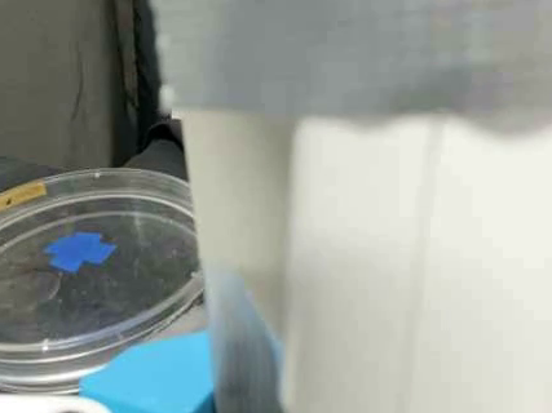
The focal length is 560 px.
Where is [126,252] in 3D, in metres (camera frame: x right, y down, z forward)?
(-0.055, 0.017, 0.205)

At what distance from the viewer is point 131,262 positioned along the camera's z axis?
202 millimetres

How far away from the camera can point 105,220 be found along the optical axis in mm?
215

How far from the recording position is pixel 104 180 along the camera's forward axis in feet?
0.702

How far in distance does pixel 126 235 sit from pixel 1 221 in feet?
0.147

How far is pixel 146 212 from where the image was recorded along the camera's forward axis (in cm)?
21.4

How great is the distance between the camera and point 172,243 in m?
0.206

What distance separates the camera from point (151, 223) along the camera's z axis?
213 mm

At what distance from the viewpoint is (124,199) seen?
21.5 cm

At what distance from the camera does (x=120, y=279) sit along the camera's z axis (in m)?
0.196

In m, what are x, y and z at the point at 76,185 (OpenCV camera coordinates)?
(-0.076, -0.008, 0.213)
